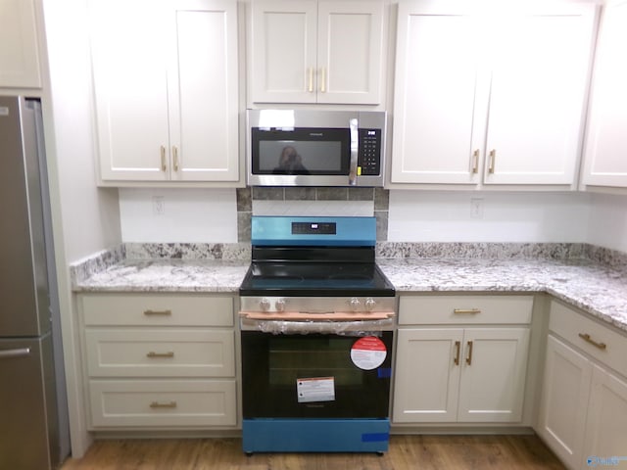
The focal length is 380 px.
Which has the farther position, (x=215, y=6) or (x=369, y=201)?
(x=369, y=201)

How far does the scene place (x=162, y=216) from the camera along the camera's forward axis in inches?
91.6

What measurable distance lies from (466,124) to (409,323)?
1080 mm

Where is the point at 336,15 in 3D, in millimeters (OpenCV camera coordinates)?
(114, -1092, 1894)

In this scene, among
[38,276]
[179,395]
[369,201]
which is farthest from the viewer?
[369,201]

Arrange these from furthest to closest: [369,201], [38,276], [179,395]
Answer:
[369,201] > [179,395] > [38,276]

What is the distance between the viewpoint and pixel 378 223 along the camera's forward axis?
236 cm

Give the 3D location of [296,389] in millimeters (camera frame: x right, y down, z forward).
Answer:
(-83, 745, 1841)

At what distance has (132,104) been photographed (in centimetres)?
195

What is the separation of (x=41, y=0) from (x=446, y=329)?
7.51 ft

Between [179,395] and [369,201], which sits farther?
[369,201]

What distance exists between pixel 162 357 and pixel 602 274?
2.36 meters

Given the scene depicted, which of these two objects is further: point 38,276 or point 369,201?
point 369,201

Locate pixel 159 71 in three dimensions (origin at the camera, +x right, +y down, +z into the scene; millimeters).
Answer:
(-778, -822, 1922)

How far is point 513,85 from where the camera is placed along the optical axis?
198cm

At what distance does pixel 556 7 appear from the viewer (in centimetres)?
192

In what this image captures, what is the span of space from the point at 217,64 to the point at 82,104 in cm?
69

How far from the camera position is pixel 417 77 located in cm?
196

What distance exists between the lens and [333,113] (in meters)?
1.93

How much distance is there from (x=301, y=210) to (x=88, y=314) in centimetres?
123

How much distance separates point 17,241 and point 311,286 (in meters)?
1.25

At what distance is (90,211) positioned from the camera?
6.44ft

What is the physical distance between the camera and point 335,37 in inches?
75.2
